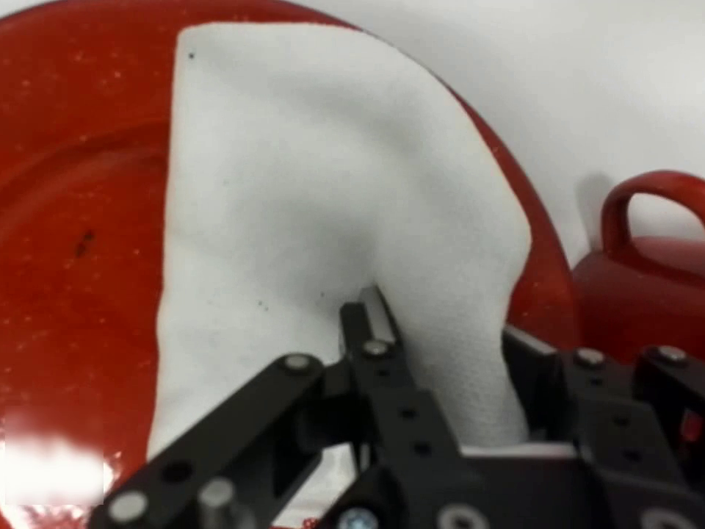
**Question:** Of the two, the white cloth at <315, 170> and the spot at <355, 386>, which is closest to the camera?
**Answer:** The spot at <355, 386>

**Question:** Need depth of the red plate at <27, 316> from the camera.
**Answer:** About 6.6 in

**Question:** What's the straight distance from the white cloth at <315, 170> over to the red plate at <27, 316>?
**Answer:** About 4.1 in

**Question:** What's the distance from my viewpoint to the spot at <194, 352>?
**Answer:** About 6.6 in

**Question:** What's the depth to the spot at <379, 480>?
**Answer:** About 3.3 in

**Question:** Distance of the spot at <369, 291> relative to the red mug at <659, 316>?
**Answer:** About 3.8 in

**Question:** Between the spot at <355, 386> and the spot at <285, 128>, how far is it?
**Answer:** About 3.1 in

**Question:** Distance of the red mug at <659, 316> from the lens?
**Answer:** About 7.1 in

